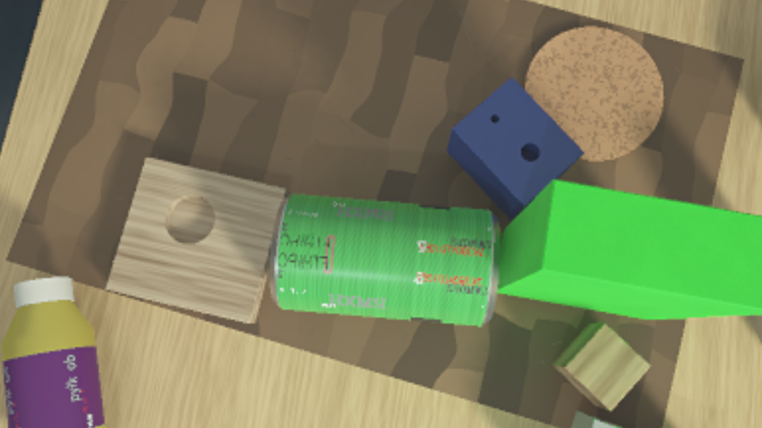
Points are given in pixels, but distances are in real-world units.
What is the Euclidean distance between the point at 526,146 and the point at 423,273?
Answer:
around 9.8 centimetres
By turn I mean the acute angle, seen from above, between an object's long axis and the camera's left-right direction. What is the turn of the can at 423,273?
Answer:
around 5°
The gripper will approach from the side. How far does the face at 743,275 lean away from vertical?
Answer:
around 90°
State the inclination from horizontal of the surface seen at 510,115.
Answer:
around 1°
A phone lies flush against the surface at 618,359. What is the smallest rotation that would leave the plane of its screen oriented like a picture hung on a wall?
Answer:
around 90°
